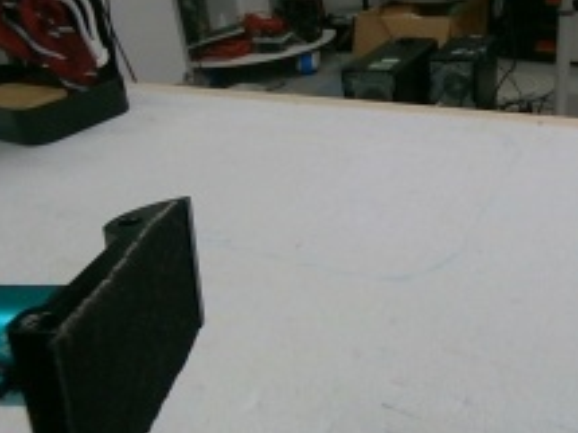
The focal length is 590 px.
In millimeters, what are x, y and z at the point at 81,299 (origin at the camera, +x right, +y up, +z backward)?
(-24, -10, -73)

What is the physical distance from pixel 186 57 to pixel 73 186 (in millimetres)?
2507

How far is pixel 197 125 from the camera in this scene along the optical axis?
0.469 m

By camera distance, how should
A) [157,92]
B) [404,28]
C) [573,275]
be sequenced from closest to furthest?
[573,275] < [157,92] < [404,28]

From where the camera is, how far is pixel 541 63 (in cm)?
260.8

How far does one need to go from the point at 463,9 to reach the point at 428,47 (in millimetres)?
834

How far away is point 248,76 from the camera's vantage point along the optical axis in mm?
3016

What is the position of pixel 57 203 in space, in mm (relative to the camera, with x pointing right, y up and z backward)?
(-137, 8, -375)

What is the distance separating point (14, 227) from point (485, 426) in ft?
0.930

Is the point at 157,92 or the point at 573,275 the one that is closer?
the point at 573,275

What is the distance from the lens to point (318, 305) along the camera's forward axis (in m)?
0.243

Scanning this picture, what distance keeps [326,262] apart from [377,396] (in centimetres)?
8.6

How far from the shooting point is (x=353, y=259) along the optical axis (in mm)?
268

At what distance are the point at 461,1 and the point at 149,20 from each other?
4.536 feet

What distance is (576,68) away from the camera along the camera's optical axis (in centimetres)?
247.1

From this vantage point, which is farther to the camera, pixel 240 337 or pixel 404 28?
pixel 404 28

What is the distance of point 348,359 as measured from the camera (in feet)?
0.696

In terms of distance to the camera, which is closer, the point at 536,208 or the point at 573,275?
the point at 573,275

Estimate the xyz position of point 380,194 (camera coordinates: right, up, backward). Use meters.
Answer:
(0.051, 0.012, -0.320)

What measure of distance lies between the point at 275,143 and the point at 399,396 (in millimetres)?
250

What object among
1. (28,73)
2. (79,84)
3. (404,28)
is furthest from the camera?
(404,28)

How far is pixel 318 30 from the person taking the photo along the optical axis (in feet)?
10.143

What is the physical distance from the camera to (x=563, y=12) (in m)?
1.531
